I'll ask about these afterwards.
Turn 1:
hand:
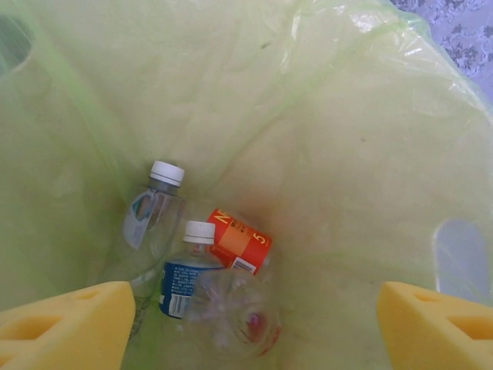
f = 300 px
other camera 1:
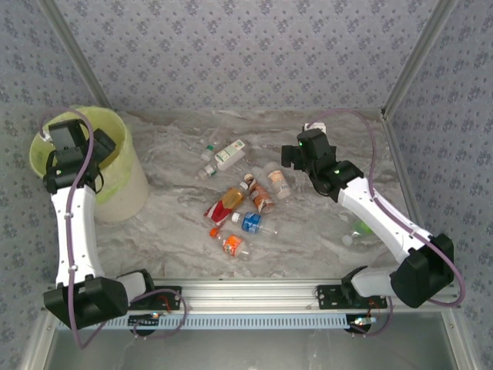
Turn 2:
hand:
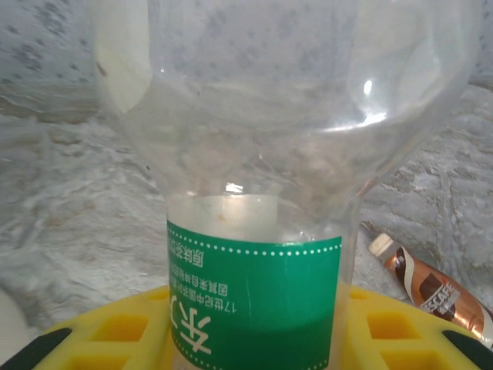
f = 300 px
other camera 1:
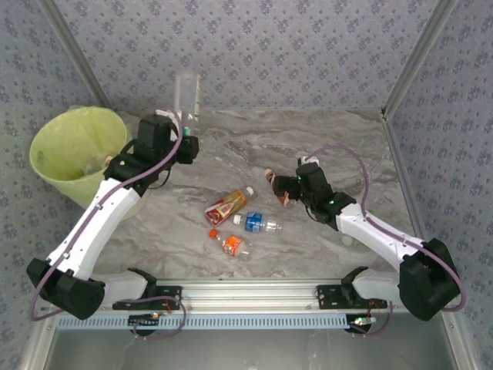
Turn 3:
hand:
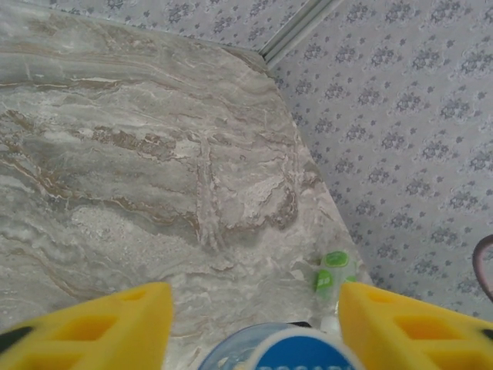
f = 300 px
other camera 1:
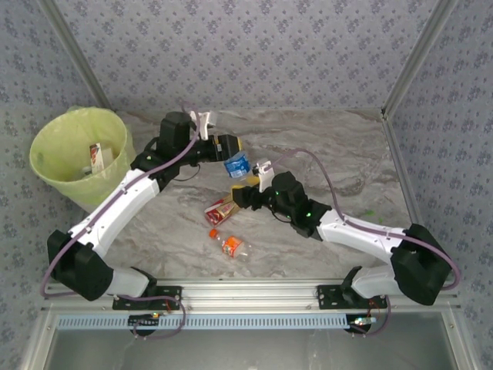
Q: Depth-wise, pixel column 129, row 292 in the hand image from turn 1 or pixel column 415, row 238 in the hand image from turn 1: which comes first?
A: Pixel column 129, row 292 in the hand image from turn 1
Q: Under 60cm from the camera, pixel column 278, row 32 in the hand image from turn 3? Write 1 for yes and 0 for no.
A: 0
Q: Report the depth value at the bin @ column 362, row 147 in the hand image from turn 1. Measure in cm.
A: 20.7cm
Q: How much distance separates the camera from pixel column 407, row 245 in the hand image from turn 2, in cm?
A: 44.0cm
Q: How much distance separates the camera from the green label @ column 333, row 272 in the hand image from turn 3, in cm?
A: 54.1cm
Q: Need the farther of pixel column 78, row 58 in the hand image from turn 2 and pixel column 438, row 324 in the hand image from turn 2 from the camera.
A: Pixel column 78, row 58 in the hand image from turn 2
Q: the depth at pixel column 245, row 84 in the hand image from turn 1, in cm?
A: 22.8cm
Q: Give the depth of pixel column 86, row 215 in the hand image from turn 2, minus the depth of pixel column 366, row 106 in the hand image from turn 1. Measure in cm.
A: 20.4cm
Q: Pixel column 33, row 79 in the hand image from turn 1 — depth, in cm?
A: 15.5cm
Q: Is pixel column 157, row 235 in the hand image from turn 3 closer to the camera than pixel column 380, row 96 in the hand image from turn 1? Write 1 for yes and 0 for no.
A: 0
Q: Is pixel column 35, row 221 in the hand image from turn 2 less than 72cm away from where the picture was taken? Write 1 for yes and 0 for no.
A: 1
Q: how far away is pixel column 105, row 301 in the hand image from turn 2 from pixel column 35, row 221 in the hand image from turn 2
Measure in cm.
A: 14.0cm
